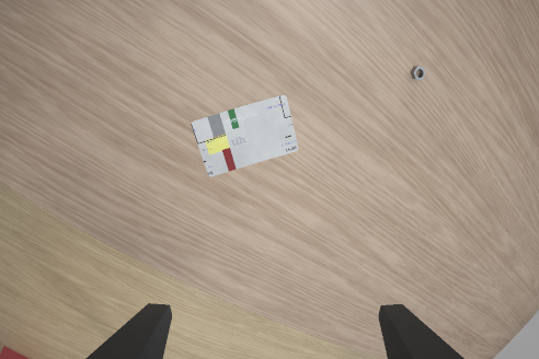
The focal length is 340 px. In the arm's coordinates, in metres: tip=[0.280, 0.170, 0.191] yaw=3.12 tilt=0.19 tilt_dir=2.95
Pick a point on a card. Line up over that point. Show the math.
Card: pixel (245, 135)
Going straight down, the gripper lands at: (227, 134)
Offset right in the picture ≈ 0.017 m
Offset up in the picture ≈ -0.002 m
Picture right, in the arm's axes = (cos(yaw), sin(yaw)) = (cos(3.12), sin(3.12)) = (-1.000, 0.022)
Picture up, in the arm's axes = (-sin(yaw), cos(yaw)) = (-0.022, -1.000)
Move = offset right · picture right + offset up · picture up = 0.017 · (-1.000, 0.022) + (-0.002) · (-0.022, -1.000) = (-0.017, 0.002) m
Target = tip + move = (0.280, 0.170) + (-0.017, 0.002) = (0.263, 0.172) m
Distance to move = √((-0.017)² + 0.002²) = 0.017 m
Lined up already (within 0.02 m)? 0.017 < 0.02, so yes
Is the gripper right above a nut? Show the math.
Nut: pixel (421, 72)
Going straight down, the gripper lands at: (227, 134)
Offset right in the picture ≈ 0.189 m
Offset up in the picture ≈ 0.060 m
Picture right, in the arm's axes = (cos(yaw), sin(yaw)) = (cos(3.12), sin(3.12)) = (-1.000, 0.022)
Picture up, in the arm's axes = (-sin(yaw), cos(yaw)) = (-0.022, -1.000)
Move = offset right · picture right + offset up · picture up = 0.189 · (-1.000, 0.022) + 0.060 · (-0.022, -1.000) = (-0.190, -0.056) m
Target = tip + move = (0.280, 0.170) + (-0.190, -0.056) = (0.090, 0.114) m
Distance to move = √((-0.190)² + (-0.056)²) = 0.198 m
Lined up (within 0.02 m)? 0.198 ≥ 0.02, so no
